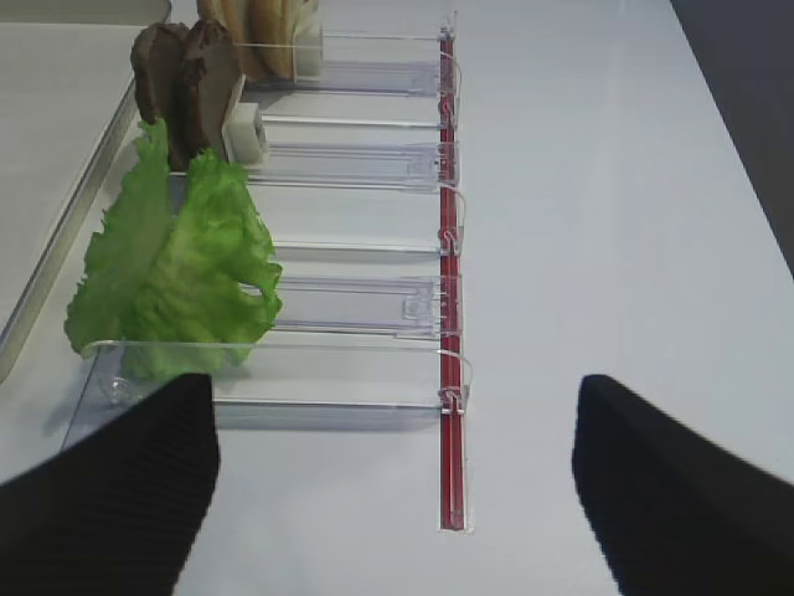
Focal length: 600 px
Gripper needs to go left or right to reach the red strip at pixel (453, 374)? Right
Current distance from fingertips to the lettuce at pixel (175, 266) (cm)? ~19.6 centimeters
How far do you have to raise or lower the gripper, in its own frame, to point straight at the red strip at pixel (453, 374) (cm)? Down by 9.5 centimeters
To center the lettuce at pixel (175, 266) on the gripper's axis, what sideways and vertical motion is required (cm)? Left by 10.4 centimeters / down by 3.1 centimeters
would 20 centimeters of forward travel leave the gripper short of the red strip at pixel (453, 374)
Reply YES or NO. NO
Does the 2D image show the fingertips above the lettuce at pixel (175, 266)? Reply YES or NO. NO
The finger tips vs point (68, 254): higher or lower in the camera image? Lower
